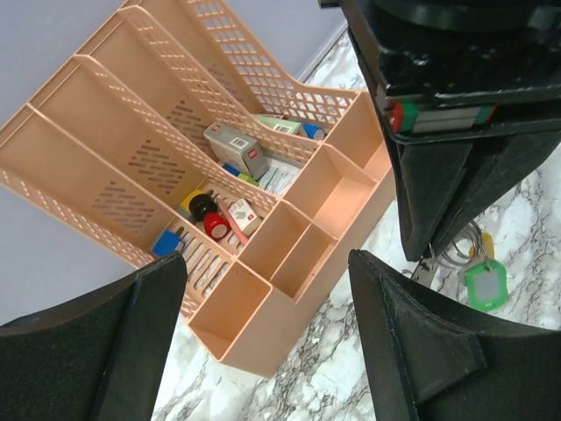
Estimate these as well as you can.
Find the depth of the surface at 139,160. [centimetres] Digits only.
51.3
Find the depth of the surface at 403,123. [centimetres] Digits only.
10.2
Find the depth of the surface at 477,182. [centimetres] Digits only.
12.6
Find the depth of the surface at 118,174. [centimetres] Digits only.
49.8
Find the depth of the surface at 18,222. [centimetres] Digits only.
44.7
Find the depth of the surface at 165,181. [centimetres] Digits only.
55.1
